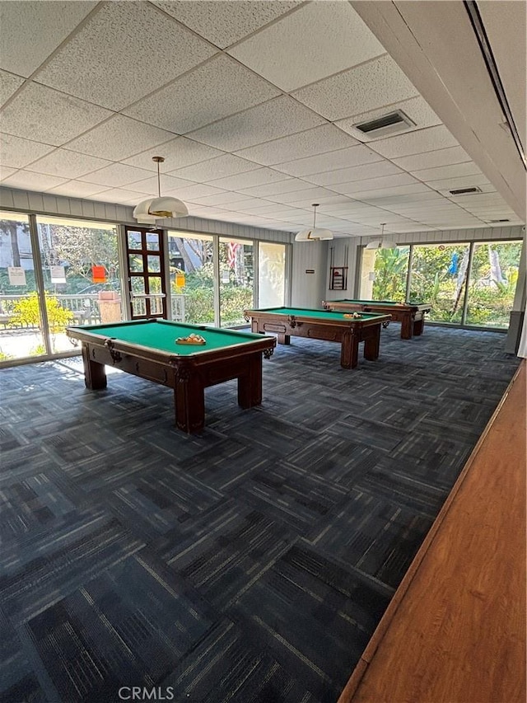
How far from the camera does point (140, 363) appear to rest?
3408 mm

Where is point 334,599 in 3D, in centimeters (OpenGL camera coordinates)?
(31, -108, -151)

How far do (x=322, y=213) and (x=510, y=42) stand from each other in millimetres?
5506

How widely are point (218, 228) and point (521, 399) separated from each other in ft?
21.9

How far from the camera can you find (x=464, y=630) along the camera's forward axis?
1105mm

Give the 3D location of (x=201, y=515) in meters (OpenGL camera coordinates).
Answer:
(-0.36, -0.96, -2.03)

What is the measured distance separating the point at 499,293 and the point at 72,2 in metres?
10.1

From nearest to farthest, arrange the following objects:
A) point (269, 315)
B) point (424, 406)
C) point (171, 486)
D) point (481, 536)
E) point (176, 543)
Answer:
point (481, 536), point (176, 543), point (171, 486), point (424, 406), point (269, 315)

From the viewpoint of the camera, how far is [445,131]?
2.85 metres

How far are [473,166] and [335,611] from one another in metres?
4.30

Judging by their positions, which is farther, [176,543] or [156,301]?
[156,301]

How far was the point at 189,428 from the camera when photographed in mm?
3068

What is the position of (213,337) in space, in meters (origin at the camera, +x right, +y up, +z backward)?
(-0.54, 0.15, -3.73)

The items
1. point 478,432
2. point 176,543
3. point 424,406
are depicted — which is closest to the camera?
point 176,543

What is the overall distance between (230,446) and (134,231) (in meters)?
5.24

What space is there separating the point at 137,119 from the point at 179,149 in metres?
0.70

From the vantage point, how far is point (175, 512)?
6.75ft

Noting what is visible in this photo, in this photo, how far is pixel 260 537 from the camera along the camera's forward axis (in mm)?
1862

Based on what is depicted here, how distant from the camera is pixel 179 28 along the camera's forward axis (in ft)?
5.61

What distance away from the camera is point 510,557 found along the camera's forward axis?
55.0 inches

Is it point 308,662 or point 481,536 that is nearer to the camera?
point 308,662

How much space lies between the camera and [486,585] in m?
1.27

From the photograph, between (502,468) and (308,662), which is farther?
(502,468)
